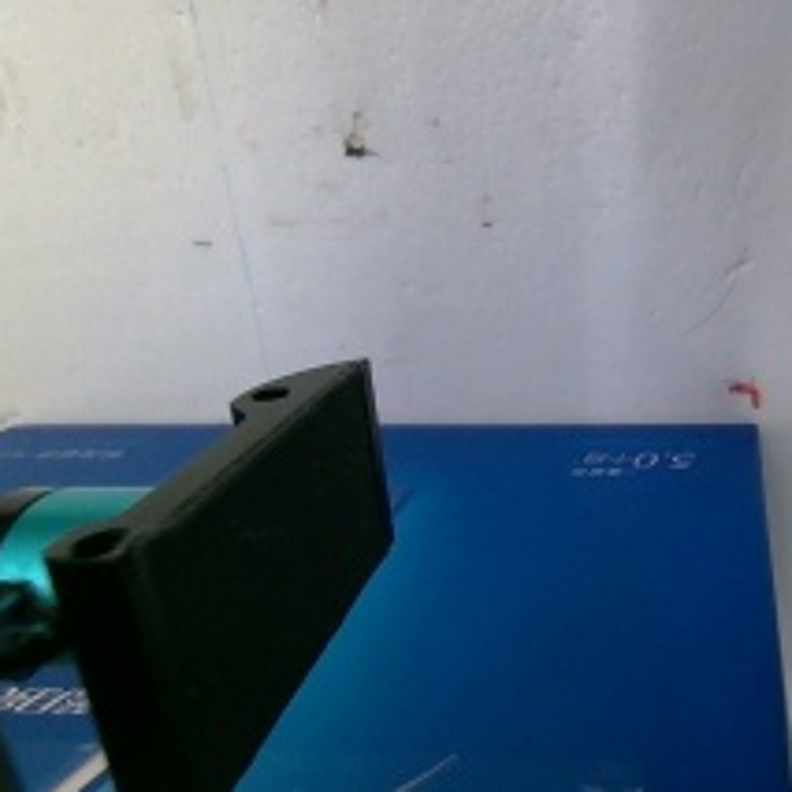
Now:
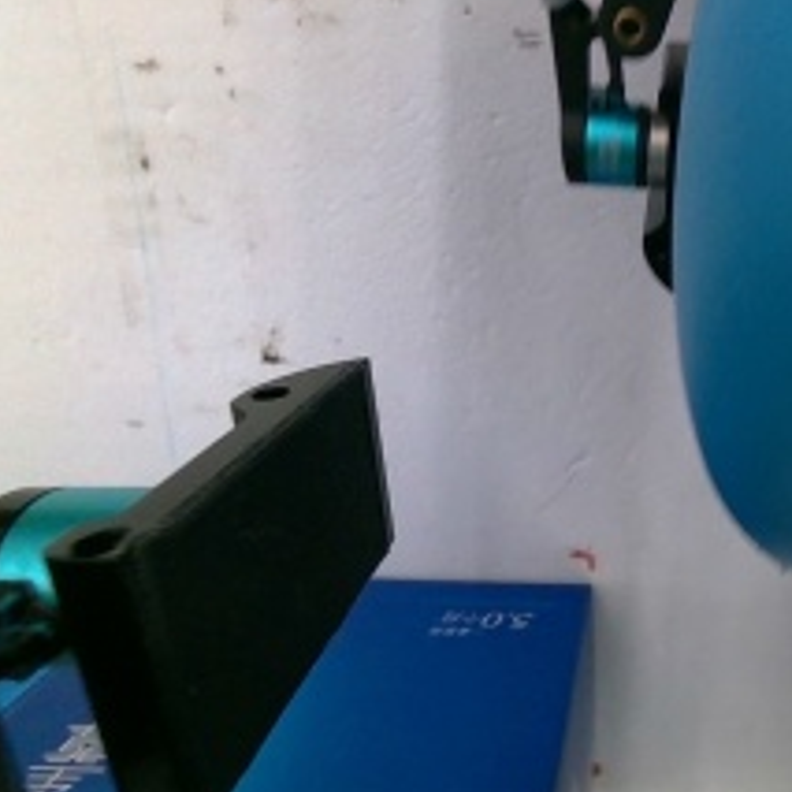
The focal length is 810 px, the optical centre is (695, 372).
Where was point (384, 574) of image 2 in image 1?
[505, 421]
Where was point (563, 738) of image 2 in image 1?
[772, 582]
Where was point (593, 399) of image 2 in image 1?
[756, 184]
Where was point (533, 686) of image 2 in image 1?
[717, 526]
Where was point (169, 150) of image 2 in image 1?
out of view
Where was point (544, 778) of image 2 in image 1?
[762, 628]
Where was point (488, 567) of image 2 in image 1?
[630, 407]
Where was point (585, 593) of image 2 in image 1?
[751, 435]
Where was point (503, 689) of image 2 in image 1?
[679, 531]
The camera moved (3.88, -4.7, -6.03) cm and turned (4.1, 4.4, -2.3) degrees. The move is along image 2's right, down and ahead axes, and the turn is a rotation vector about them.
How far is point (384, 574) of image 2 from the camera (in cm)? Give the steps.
Match in image 1: (505, 421)
Lens distortion: small
With the camera's turn undone = (505, 421) rotated by (-4.1, -4.4, 2.3) degrees = (433, 472)
Disparity in y = 472 - 574 = -102 px
Pixels from centre = 472 - 372 = 100 px
Depth = (focal length · move down - pixels from centre · move ahead) / disparity = (810 · (-4.7) - 100 · (-6.03)) / (-102) = (-3807 - (-603)) / (-102) = -3204 / (-102) = 31.4 cm
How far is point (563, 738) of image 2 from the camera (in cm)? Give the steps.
Match in image 1: (772, 582)
Lens distortion: small
With the camera's turn undone = (772, 582) rotated by (-4.1, -4.4, 2.3) degrees = (701, 646)
Disparity in x = 701 - 563 = 138 px
Pixels from centre = 701 - 695 = 6 px
Depth = (focal length · move right - pixels from centre · move ahead) / disparity = (810 · 3.88 - 6 · (-6.03)) / 138 = (3142.8 - (-36.18)) / 138 = 3178.98 / 138 = 23.0 cm
